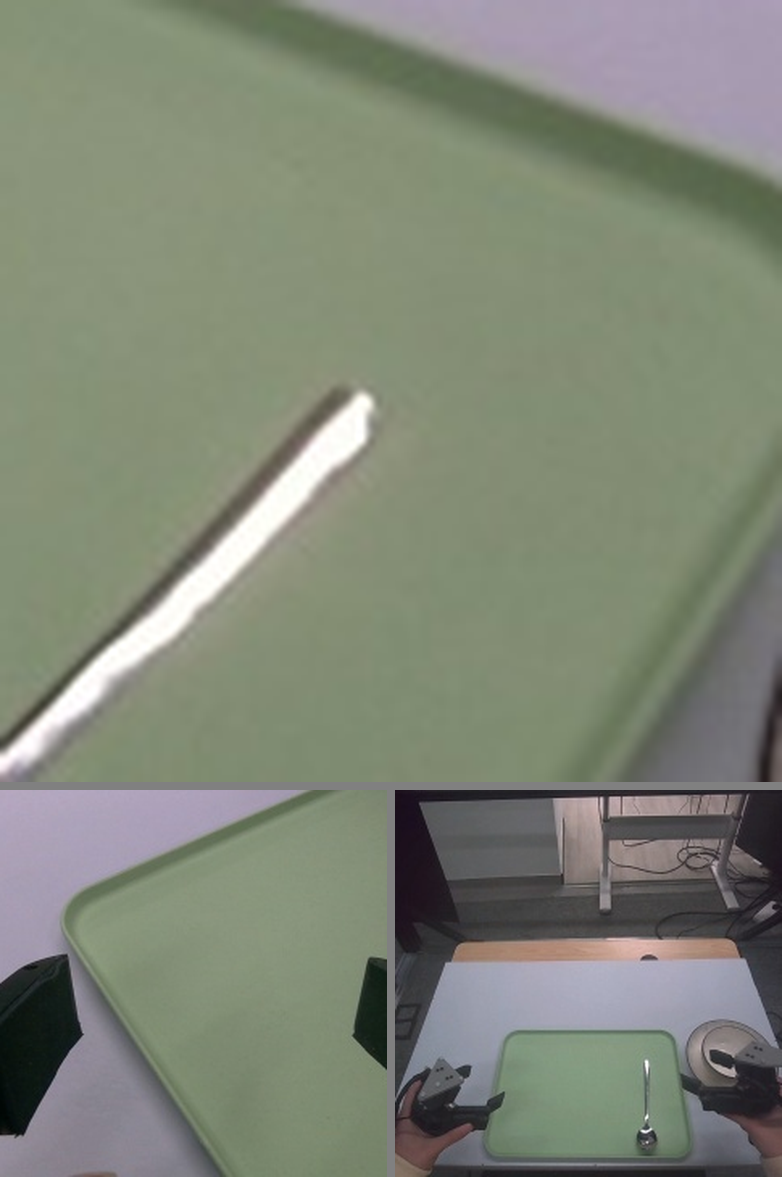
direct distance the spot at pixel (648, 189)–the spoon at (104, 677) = 13.3 centimetres
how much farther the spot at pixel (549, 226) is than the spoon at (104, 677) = 5.1 centimetres
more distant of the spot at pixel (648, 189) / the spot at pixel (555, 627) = The spot at pixel (648, 189)
